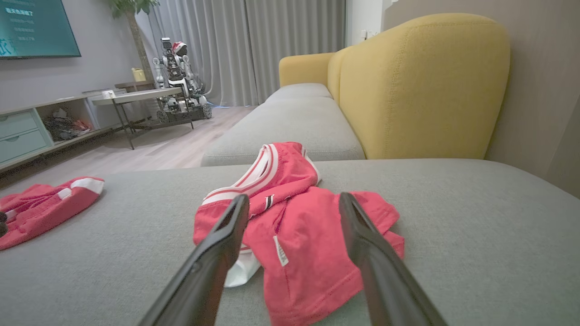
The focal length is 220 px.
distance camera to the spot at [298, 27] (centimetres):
328.1
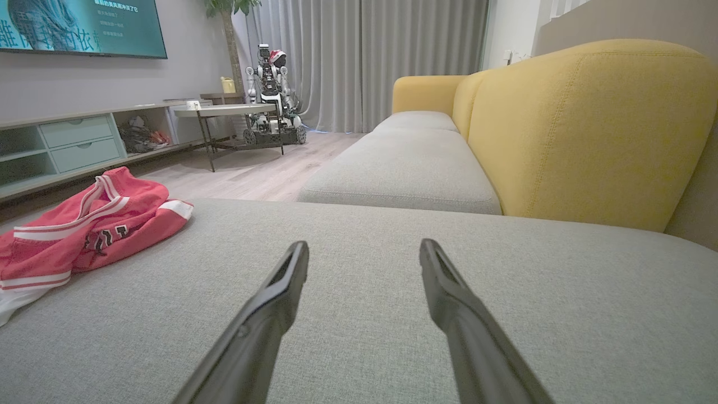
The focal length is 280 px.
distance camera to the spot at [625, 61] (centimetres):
46.4
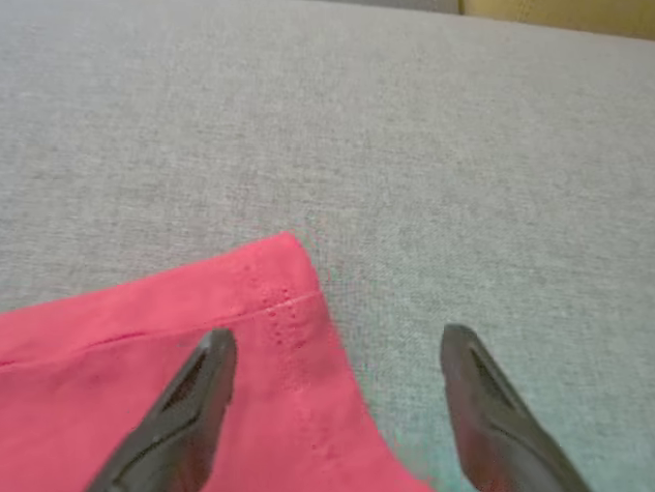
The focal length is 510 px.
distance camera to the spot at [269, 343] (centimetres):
14.5
